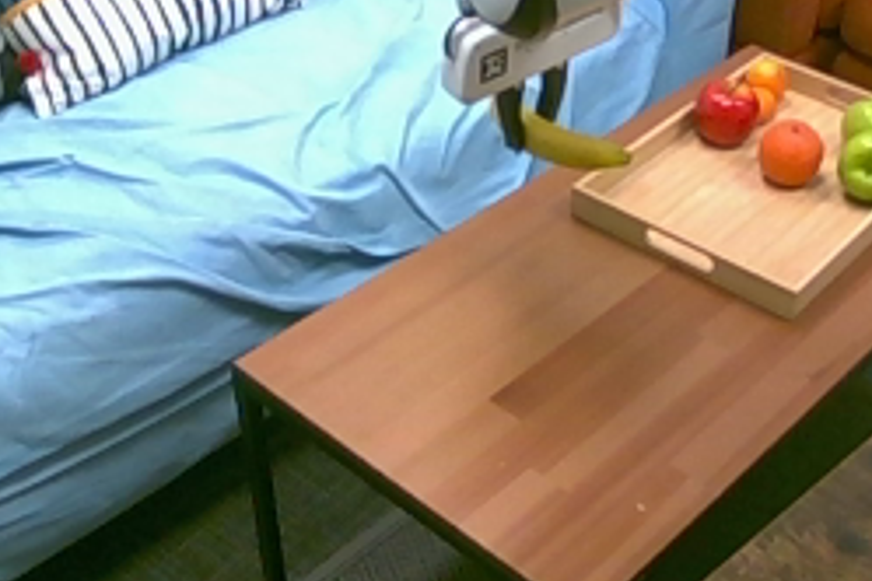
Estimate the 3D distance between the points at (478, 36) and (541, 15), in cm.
15.7
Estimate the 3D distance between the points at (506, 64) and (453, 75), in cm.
5.5
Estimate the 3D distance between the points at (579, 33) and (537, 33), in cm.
22.6
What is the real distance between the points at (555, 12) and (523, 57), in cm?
20.6
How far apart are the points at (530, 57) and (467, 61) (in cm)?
8.0
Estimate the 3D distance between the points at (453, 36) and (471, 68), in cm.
3.4
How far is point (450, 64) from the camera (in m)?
1.261
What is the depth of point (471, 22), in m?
1.248
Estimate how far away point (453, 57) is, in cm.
125.4
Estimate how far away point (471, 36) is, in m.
1.244
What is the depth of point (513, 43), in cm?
128.2
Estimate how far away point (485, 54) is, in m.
1.264
